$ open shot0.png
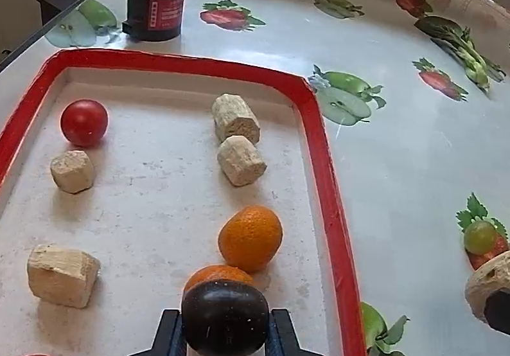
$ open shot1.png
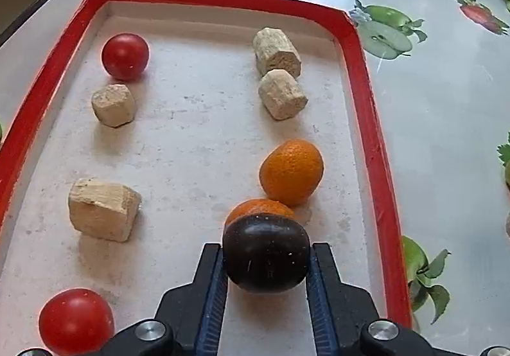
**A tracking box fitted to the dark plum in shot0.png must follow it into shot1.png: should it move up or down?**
up

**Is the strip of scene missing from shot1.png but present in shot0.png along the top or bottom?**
top

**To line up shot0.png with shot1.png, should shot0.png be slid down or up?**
up

